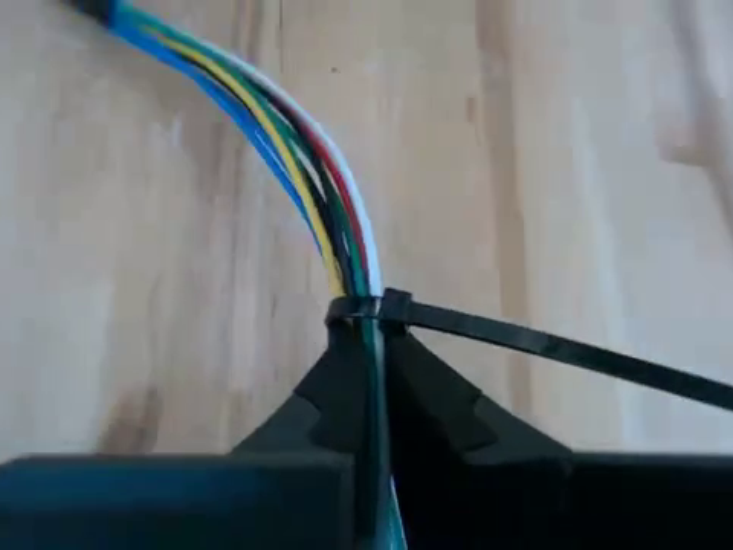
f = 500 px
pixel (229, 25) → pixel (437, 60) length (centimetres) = 8
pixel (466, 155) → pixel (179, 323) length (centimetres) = 12
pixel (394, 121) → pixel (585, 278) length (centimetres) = 9
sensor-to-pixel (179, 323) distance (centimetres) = 14
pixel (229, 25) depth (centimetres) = 18
